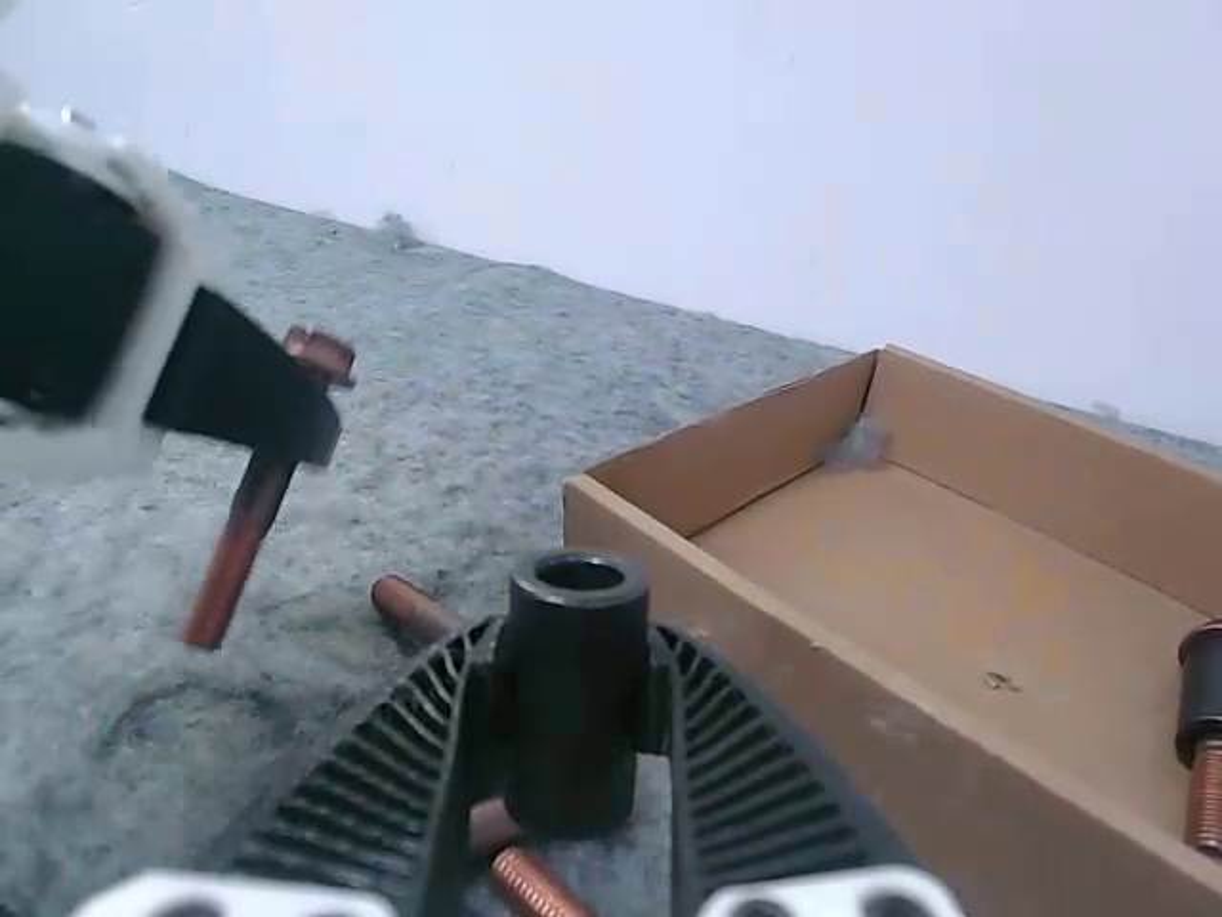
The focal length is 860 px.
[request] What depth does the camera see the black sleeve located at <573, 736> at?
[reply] 11.5 cm.
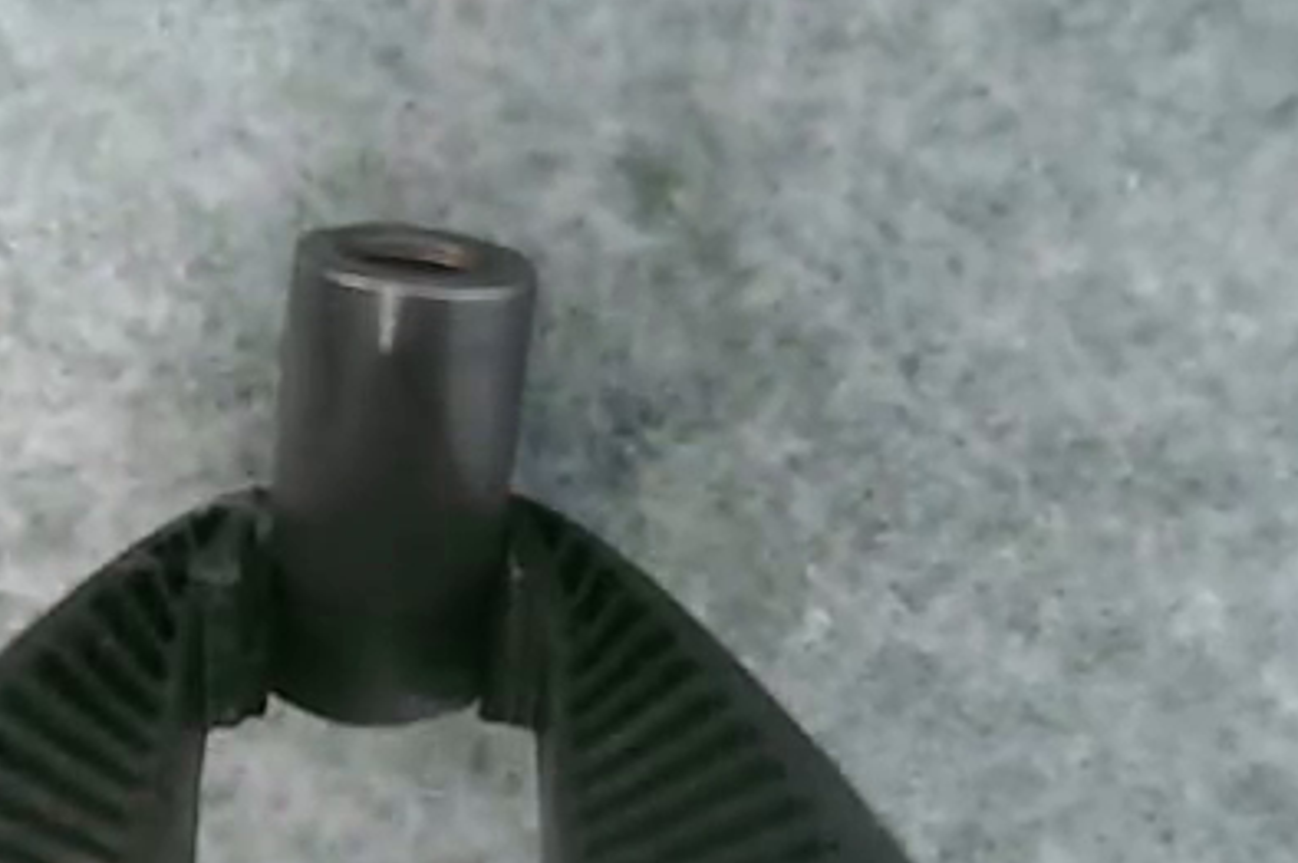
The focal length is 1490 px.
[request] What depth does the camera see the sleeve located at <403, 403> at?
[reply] 10.7 cm.
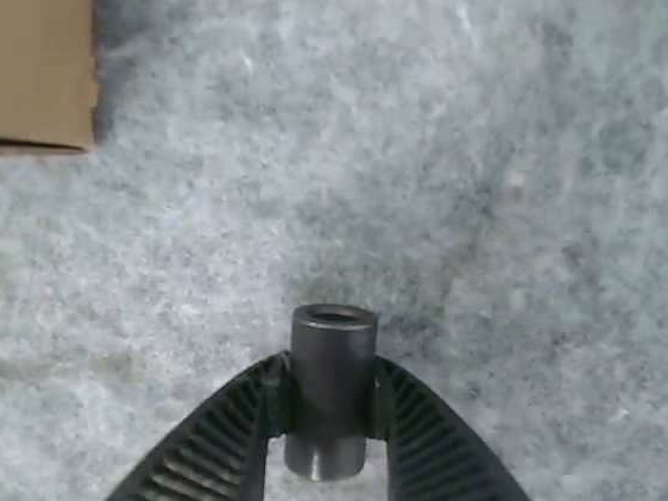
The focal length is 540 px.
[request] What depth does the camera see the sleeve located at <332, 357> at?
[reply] 11.2 cm.
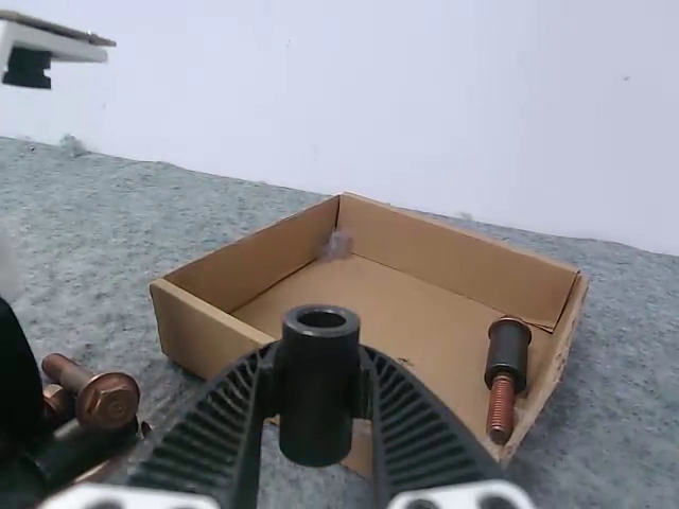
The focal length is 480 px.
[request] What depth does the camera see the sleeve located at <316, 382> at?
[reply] 11.2 cm.
